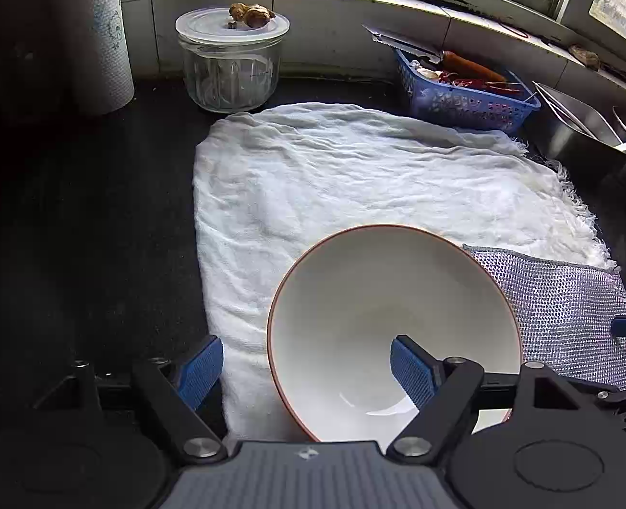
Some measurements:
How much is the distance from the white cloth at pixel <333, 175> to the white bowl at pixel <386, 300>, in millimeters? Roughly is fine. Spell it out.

One hundred thirty-two millimetres.

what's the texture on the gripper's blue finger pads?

They have a fine, raised grid-like texture.

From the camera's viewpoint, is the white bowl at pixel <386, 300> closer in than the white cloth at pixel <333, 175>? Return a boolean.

True

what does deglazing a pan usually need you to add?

a liquid, like wine or stock

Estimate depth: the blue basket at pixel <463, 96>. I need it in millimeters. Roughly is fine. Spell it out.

Three hundred seven millimetres.

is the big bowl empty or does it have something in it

it's empty

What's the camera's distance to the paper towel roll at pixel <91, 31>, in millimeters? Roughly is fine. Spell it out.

Two hundred thirty-three millimetres.

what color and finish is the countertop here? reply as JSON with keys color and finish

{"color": "black", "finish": "smooth"}

